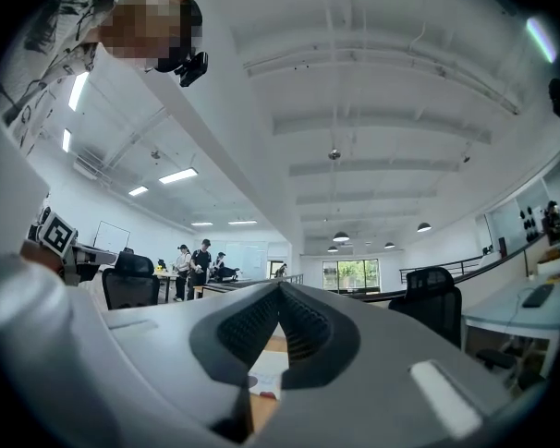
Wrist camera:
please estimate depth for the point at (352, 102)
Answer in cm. Close to 170 centimetres.
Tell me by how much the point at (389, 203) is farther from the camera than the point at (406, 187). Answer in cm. Around 74 centimetres, I think.
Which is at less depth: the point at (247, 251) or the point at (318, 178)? The nearer one is the point at (318, 178).
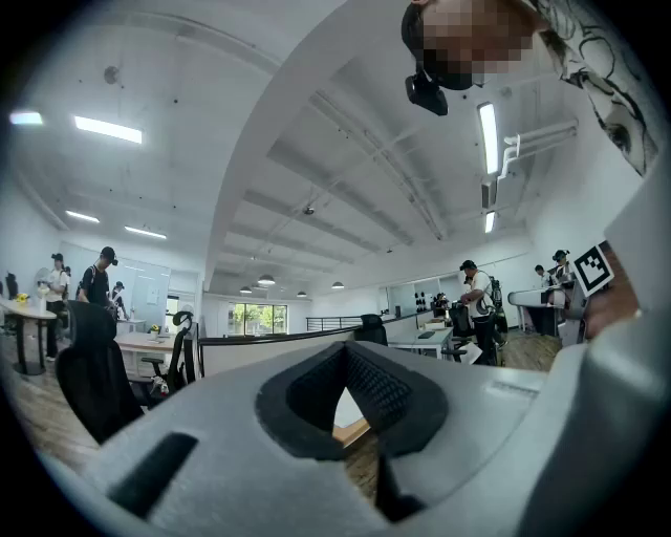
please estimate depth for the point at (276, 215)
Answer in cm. Close to 393 centimetres.
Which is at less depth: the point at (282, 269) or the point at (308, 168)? The nearer one is the point at (308, 168).
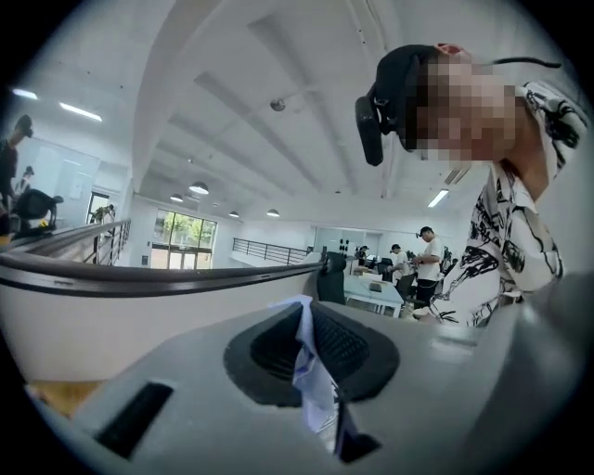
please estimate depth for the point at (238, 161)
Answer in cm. Close to 395 centimetres.
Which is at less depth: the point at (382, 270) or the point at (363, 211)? The nearer one is the point at (382, 270).
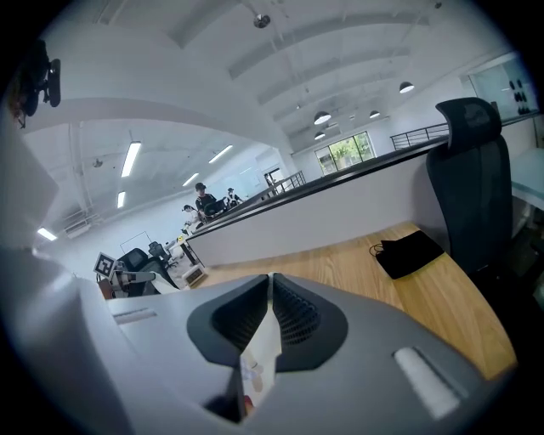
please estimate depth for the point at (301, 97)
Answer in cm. Close to 345 centimetres.
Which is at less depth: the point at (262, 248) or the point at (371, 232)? The nearer one is the point at (371, 232).
